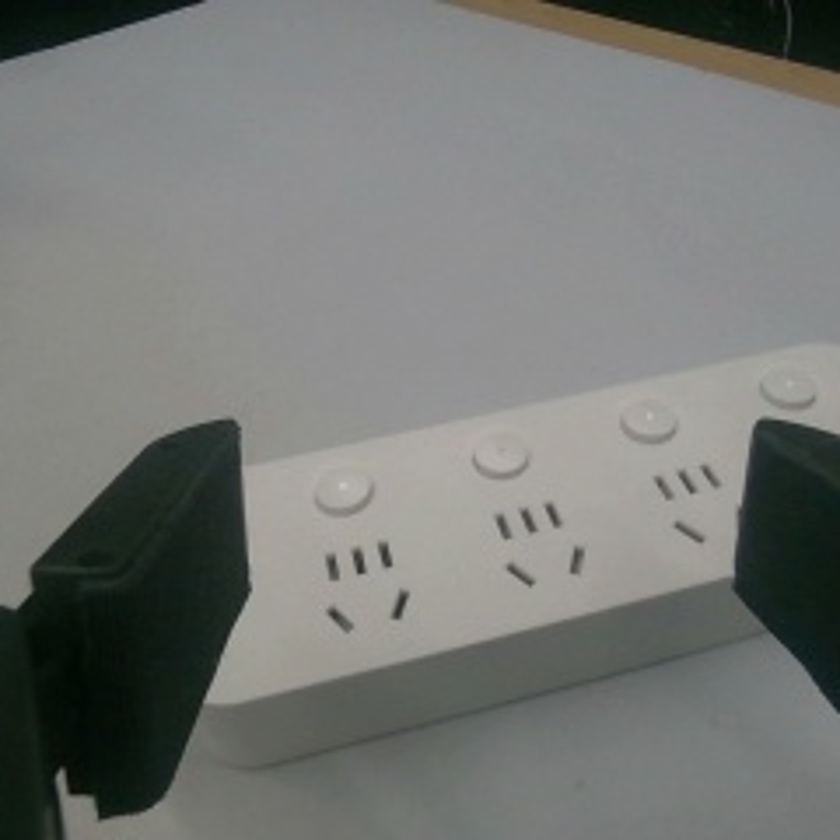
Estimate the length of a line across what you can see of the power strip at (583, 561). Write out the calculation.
Physical size ≈ 7.2 cm
Opposite edges: (548, 403), (608, 673)
Size in the image = sqrt((608 - 548)^2 + (673 - 403)^2) = 277 px
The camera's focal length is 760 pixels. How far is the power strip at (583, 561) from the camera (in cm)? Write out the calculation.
Depth = focal length * physical size / size in the image = 760 * 7.2 / 277 = 19.8 cm
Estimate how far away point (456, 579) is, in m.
0.174
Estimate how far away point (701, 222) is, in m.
0.340
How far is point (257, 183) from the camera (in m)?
0.389
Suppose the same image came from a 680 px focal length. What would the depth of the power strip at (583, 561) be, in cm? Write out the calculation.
Depth = focal length * physical size / size in the image = 680 * 7.2 / 277 = 17.7 cm
